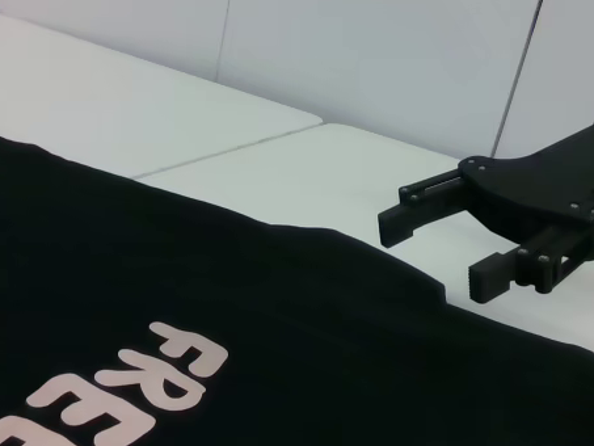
> I want to know how far the shirt near <101, 272> is from point <420, 215>. I need it in centimeters.
18.6 centimetres
> From the camera's point of view, which is nearer: the shirt near <101, 272> or point <203, 131>?
the shirt near <101, 272>
> camera to point <219, 171> distance pls
I need it in centimeters.
69.1 centimetres
> i need the depth for point <181, 89>
I need it in centimeters.
91.3 centimetres
> Tell me: point <420, 215> or point <588, 306>, which is nearer the camera?
point <420, 215>
> State how much farther from the camera point <80, 118> is than point <298, 407>. I need it in centimeters.
35.6 centimetres
